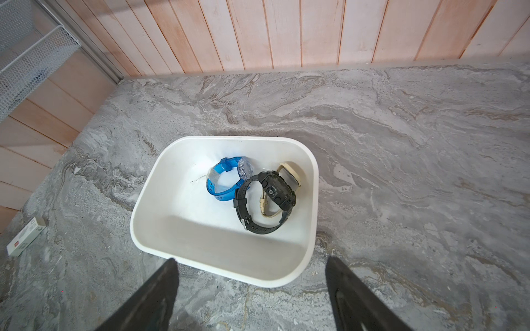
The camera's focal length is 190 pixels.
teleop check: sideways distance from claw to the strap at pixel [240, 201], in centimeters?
Best guess: 2.1 cm to the left.
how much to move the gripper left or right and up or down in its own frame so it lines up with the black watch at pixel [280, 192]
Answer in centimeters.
Move 3.0 cm to the right and 4.0 cm down.
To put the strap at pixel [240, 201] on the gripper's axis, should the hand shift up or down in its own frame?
For pointing at the strap at pixel [240, 201], the required vertical shift in the end effector's frame is down.
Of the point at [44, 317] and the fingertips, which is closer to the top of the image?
The fingertips are nearer the top of the image than the point at [44, 317].
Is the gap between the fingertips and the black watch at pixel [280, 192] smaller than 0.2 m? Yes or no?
yes
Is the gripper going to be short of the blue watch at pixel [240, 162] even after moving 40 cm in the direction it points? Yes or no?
no
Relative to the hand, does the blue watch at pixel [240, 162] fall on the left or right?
Should be left.
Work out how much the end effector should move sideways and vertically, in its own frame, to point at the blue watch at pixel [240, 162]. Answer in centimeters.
Aligning the claw with the blue watch at pixel [240, 162] in the end effector's frame takes 2.4 cm to the left and 3.9 cm down.
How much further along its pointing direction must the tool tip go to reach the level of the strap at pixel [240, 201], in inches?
Approximately 5.8 in.
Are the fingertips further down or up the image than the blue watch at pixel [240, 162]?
In the image, the fingertips appear further down.
